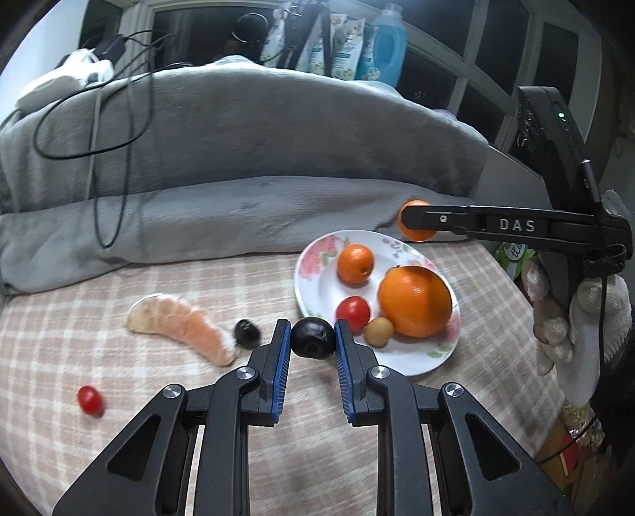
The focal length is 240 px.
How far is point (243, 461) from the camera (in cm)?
4.7
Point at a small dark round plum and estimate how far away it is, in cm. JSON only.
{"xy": [312, 334], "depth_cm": 11.2}
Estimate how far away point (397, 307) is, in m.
0.199
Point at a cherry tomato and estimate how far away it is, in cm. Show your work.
Position in the image: (353, 309)
Edges: (342, 301), (367, 324)
Span in pixels = √((367 − 342)² + (324 − 301)²) = 34 px
True span ≈ 3.0 cm
Distance = focal length × true span ÷ span in pixels = 240 × 3.0 ÷ 34 = 21.2 cm
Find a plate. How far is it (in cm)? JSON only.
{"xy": [320, 291], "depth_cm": 23.5}
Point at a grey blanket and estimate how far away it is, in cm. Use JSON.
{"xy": [226, 120], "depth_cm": 20.9}
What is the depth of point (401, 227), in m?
0.189
